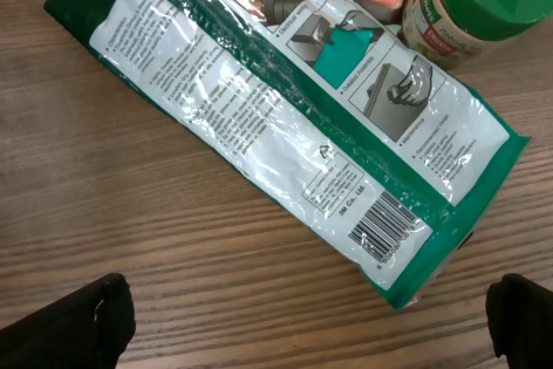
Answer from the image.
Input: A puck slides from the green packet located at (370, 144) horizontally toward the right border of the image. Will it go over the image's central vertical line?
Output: No
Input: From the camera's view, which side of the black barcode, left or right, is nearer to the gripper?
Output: Left
